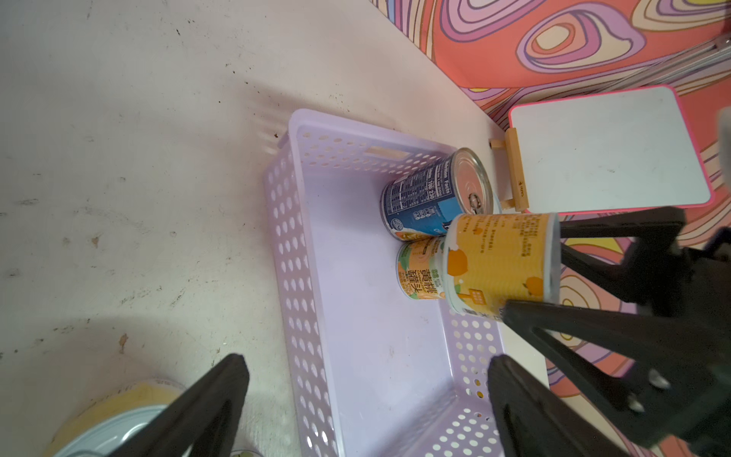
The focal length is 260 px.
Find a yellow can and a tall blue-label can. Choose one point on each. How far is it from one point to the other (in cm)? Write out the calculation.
Yellow can: pixel (501, 250), depth ≈ 16.8 cm
Tall blue-label can: pixel (442, 191), depth ≈ 26.8 cm
Gap across the image ≈ 4.9 cm
Depth gap = 26.8 - 16.8 = 10.0 cm
Total distance = √(gap across the image² + depth gap²) = √(4.9² + 10.0²) = 11.1 cm
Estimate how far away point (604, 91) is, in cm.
67.5
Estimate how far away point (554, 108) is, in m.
0.630
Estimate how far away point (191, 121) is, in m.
0.210
